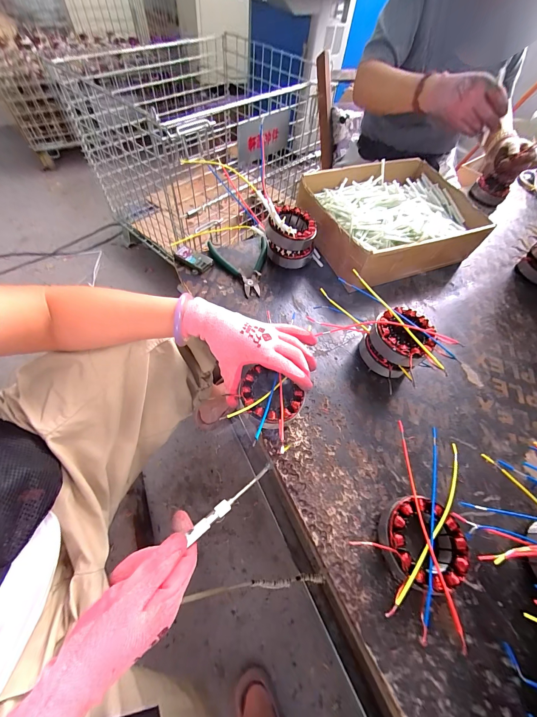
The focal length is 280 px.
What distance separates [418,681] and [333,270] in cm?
54.6

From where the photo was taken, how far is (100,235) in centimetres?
137.3

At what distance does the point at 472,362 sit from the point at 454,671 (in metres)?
0.394

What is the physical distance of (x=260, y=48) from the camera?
1138mm

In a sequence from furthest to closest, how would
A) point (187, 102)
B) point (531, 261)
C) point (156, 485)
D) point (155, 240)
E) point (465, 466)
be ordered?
1. point (187, 102)
2. point (155, 240)
3. point (156, 485)
4. point (531, 261)
5. point (465, 466)

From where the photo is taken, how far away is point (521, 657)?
27.9cm

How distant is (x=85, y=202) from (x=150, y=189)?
0.670 m

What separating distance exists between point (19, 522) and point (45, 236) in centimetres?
165.3

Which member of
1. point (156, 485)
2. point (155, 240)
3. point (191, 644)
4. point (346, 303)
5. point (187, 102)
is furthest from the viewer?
point (187, 102)

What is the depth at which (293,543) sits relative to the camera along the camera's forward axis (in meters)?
0.643

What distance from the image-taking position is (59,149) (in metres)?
1.530

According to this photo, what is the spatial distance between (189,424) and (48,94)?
184.4 cm

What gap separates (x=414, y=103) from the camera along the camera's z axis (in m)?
0.568

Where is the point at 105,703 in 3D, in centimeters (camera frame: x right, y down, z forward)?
(-18.7, 39.6, 31.6)

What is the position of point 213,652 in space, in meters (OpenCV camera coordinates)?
(-0.128, 0.689, 0.646)

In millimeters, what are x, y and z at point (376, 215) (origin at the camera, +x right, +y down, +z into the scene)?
(196, -260, 500)

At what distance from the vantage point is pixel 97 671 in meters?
0.193

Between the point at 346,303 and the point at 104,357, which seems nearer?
the point at 104,357

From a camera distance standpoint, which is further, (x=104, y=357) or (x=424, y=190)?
(x=424, y=190)

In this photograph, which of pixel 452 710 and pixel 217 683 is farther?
pixel 217 683

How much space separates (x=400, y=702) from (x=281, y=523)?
1.421 feet

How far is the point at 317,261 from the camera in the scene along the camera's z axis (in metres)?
0.544

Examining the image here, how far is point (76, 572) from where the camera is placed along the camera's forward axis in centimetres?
34.8
